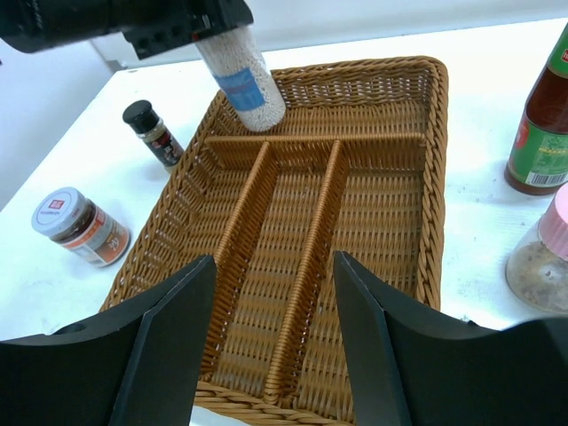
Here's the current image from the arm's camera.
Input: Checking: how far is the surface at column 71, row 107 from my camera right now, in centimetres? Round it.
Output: Around 76 centimetres.
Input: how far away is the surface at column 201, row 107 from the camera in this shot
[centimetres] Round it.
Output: About 59 centimetres from the camera.
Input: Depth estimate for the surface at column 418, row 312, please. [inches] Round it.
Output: The surface at column 418, row 312 sits about 3 inches away.
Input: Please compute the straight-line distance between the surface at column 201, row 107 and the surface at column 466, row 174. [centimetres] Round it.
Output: The distance is about 42 centimetres.
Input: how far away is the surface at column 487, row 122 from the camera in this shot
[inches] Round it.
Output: Around 15 inches.
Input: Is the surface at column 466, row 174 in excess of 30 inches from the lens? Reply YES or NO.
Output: NO
